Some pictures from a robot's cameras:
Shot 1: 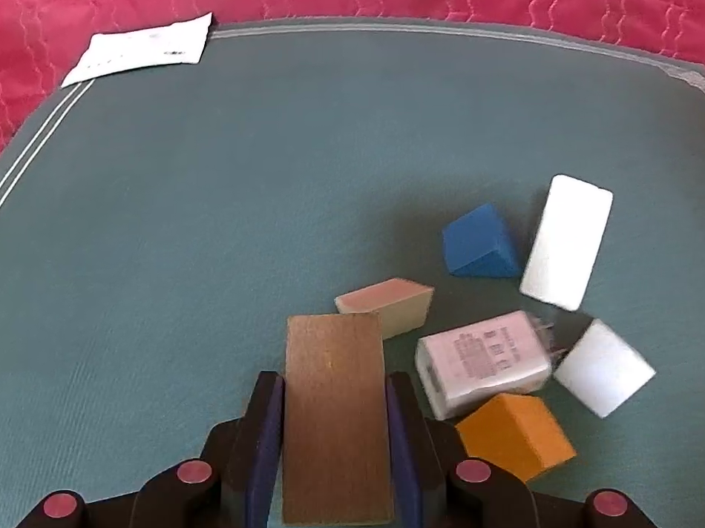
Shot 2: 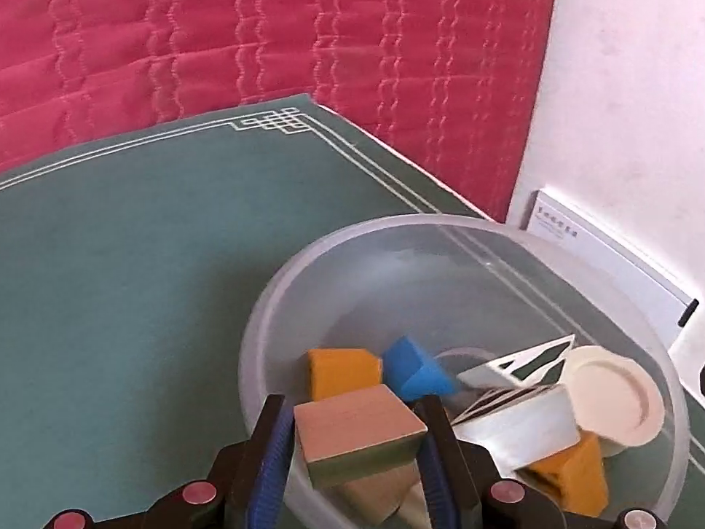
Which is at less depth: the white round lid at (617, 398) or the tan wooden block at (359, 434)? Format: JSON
{"value": "tan wooden block"}
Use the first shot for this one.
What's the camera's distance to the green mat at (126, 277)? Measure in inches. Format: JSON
{"value_in": 8}
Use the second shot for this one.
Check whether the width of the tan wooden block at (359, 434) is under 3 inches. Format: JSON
{"value": true}
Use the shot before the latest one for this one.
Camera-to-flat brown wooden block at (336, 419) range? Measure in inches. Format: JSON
{"value_in": 4}
